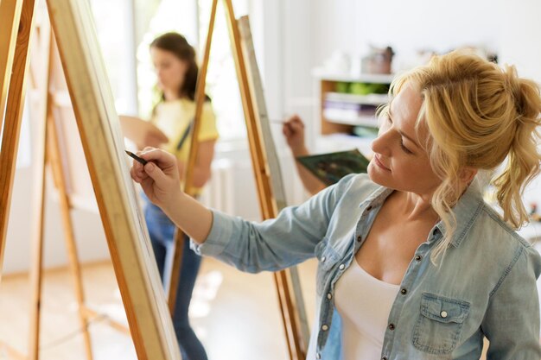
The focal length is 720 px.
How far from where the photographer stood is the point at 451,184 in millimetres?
1134

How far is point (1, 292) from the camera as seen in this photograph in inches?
156

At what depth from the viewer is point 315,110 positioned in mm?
5277

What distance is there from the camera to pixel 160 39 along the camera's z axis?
2609 millimetres

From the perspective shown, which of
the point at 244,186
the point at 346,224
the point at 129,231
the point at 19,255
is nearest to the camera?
the point at 129,231

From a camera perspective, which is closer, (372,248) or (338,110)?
(372,248)

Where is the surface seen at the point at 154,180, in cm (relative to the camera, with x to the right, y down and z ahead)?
(-20, 0, 122)

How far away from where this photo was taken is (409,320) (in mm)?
1160

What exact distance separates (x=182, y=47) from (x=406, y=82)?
156 centimetres

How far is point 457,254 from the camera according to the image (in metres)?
1.16

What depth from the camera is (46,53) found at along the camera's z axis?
6.72ft

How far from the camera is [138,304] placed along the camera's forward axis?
28.0 inches

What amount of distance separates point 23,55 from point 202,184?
1481mm

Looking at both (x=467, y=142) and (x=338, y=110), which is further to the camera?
(x=338, y=110)

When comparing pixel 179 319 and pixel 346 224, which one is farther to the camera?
pixel 179 319

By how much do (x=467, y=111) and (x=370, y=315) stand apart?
1.23ft

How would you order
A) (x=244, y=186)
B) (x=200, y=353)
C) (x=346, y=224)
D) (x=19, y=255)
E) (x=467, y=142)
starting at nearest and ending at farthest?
(x=467, y=142) < (x=346, y=224) < (x=200, y=353) < (x=19, y=255) < (x=244, y=186)

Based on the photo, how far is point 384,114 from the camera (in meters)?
1.24

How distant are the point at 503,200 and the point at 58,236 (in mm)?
3612

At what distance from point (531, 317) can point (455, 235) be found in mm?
172

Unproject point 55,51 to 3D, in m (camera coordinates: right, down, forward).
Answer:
(-0.65, -0.39, 2.15)

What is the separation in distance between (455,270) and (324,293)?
0.25m

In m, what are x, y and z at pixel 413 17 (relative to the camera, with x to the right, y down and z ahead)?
(0.87, -0.99, 4.38)
